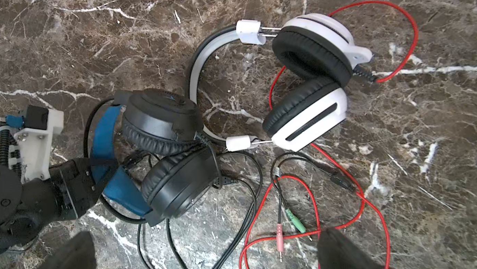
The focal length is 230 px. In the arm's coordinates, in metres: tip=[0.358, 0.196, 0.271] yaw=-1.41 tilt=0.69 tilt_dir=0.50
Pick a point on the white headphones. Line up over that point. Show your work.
White headphones: at (314, 48)
Going straight down, the gripper lands at: (251, 177)
Error right in the image ~ 0.080 m
Error up in the image ~ 0.137 m
Image right, in the arm's axes = (cos(yaw), sin(yaw)) = (cos(-1.41), sin(-1.41)) = (0.160, -0.987)
Image up, in the arm's axes = (-sin(yaw), cos(yaw)) = (0.987, 0.160)
Move = error right * image right + error up * image up = 0.080 * (0.160, -0.987) + 0.137 * (0.987, 0.160) = (0.148, -0.057) m
New position = tip + move = (0.358, 0.196) + (0.148, -0.057) = (0.506, 0.139) m
Distance to move = sqrt(0.148**2 + (-0.057)**2) = 0.159 m
Already lined up (within 0.02 m)? 0.159 >= 0.02, so no
